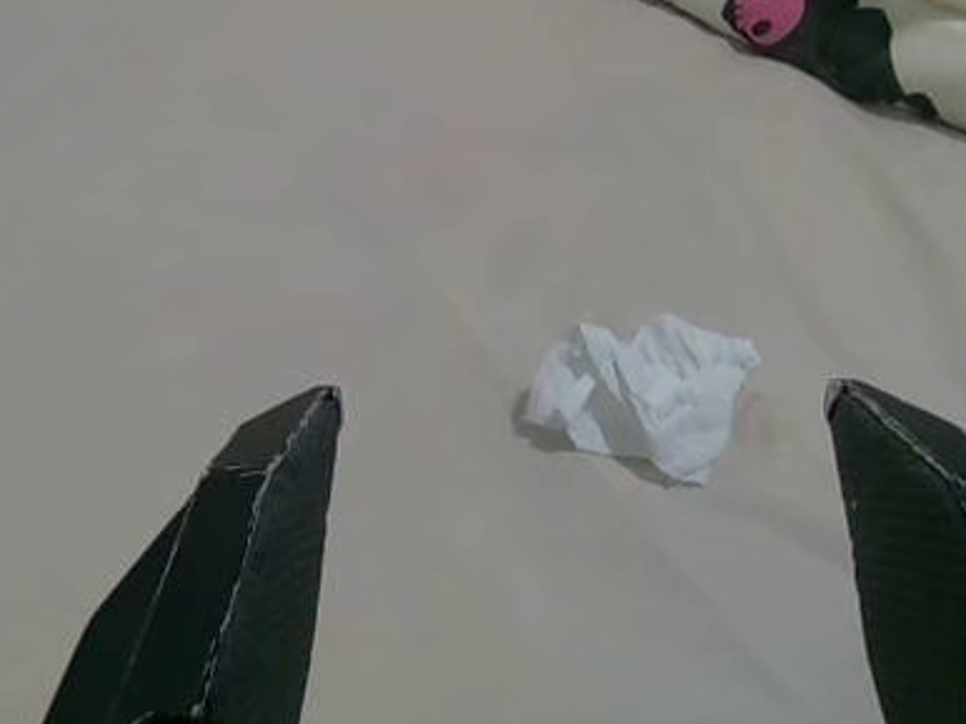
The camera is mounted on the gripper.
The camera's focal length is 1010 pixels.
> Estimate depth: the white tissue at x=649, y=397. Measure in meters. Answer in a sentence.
The estimated depth of the white tissue at x=649, y=397 from the camera is 0.290 meters.
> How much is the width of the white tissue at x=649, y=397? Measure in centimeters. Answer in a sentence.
The white tissue at x=649, y=397 is roughly 5.7 centimeters across.
